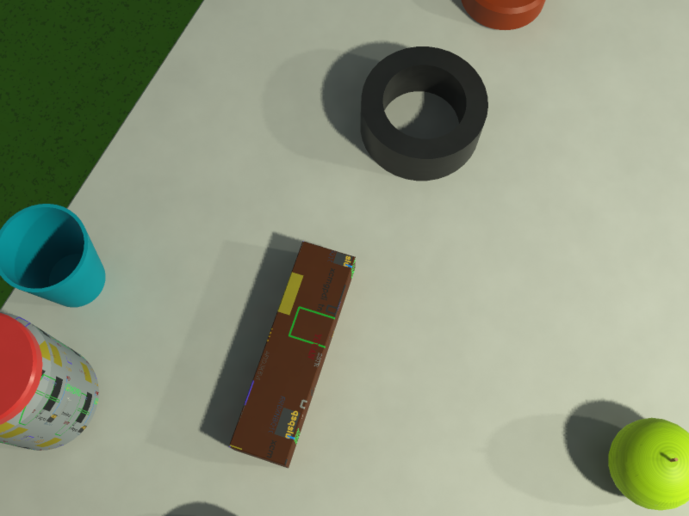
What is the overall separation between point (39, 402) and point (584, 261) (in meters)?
0.47

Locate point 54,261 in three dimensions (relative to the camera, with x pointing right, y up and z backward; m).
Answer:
(-0.261, -0.003, -0.722)

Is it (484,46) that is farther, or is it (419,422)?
(484,46)

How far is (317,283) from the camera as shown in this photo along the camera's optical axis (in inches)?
27.01

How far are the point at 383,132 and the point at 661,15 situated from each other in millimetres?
331

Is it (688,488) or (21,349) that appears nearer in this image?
(21,349)

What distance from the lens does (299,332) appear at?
67.3cm

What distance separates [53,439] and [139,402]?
7.7 centimetres

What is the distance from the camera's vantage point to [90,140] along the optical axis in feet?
5.68

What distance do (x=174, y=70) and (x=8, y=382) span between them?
1.208 feet

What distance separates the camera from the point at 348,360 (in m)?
0.70

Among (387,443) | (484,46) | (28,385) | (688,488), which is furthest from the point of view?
(484,46)

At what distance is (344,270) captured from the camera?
690 mm

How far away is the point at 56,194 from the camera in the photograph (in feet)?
5.55

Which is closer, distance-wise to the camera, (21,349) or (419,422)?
(21,349)

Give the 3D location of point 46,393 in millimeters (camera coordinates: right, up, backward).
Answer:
(-213, -97, -574)

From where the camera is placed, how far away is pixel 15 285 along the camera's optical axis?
631mm

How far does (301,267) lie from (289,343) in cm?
6.8

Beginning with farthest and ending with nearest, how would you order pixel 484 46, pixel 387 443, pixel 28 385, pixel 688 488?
pixel 484 46
pixel 387 443
pixel 688 488
pixel 28 385

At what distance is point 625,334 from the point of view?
2.329ft

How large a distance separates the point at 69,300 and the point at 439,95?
394 mm

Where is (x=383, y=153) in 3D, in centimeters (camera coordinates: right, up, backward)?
(3.6, 9.5, -73.1)

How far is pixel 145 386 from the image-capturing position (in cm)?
69.5
